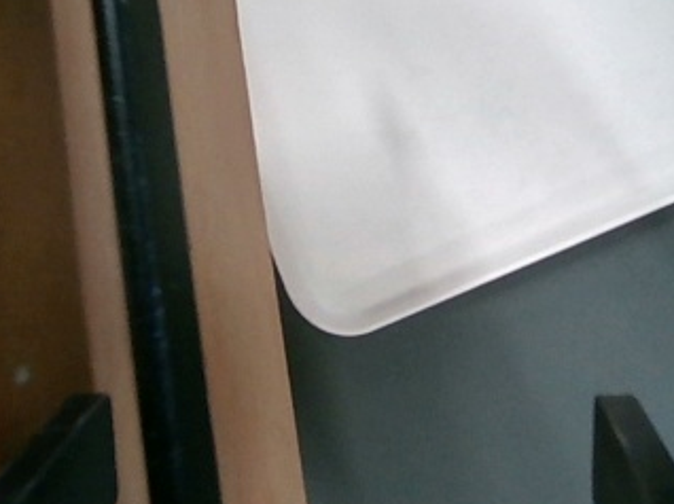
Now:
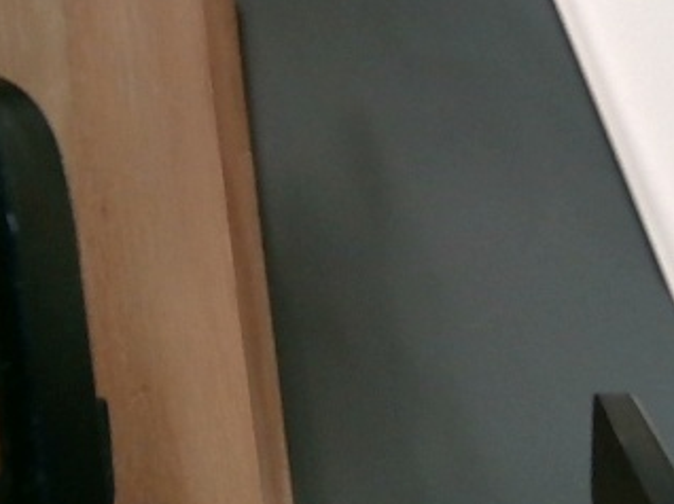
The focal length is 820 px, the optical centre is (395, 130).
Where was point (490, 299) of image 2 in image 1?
hidden
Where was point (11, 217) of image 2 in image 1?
on the gripper
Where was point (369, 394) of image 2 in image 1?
hidden
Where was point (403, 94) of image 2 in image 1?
hidden
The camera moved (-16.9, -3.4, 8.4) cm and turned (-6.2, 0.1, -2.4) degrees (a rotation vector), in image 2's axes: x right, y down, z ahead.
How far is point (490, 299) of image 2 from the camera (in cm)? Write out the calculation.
In image 1: hidden, so can't triangulate
Estimated depth ≈ 36.6 cm
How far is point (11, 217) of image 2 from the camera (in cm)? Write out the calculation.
In image 1: it moves with the camera, so can't triangulate
Estimated depth ≈ 10.9 cm
